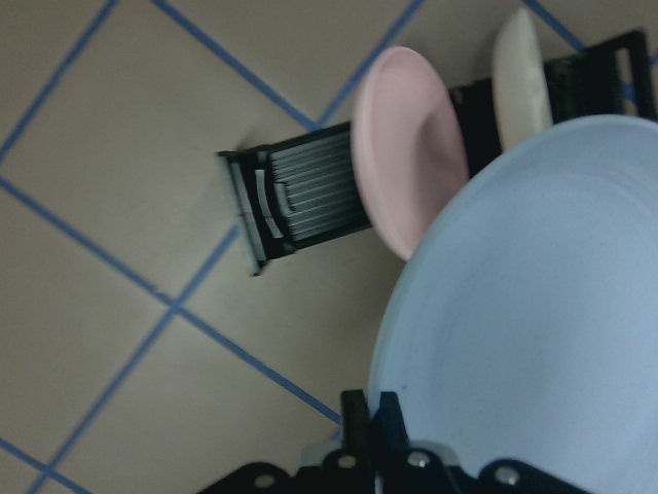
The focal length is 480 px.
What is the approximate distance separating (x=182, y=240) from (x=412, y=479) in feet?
1.450

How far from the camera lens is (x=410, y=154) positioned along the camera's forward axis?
412 mm

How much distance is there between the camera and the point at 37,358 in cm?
51.8

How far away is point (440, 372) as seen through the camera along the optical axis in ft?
0.625

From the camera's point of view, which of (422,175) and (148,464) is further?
(148,464)

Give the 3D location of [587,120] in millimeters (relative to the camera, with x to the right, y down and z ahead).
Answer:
(91, -45, 169)

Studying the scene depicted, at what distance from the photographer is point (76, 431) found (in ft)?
1.753

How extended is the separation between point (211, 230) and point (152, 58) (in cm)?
18.1

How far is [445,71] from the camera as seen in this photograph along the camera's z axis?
493mm

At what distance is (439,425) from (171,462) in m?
0.455

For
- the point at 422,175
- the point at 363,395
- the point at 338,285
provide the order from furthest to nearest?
the point at 338,285 → the point at 422,175 → the point at 363,395

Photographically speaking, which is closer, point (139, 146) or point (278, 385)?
point (139, 146)

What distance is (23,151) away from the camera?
1.593 feet

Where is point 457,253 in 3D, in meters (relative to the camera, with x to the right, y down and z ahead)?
(0.048, 0.002, 0.181)

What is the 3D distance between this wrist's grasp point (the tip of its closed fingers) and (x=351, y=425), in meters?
0.028

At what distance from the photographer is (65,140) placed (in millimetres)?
486

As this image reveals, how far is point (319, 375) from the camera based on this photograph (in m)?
0.538

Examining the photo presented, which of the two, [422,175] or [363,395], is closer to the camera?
[363,395]

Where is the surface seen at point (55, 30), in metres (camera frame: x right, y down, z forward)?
(-0.273, -0.216, 0.469)

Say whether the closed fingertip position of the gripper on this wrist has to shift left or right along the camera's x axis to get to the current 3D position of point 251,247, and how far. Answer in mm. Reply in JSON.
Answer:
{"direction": "left", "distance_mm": 89}

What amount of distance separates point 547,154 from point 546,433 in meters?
0.125

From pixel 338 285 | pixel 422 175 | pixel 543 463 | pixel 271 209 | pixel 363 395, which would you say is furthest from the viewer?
pixel 338 285

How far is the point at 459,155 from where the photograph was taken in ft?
1.471

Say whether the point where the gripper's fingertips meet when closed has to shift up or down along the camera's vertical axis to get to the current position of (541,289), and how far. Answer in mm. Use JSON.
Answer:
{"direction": "up", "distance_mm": 40}

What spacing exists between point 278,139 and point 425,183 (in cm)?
16.6

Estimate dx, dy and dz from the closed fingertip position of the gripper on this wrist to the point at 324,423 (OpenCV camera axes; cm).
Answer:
(-2.1, 14.3, 38.9)

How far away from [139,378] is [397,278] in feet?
1.004
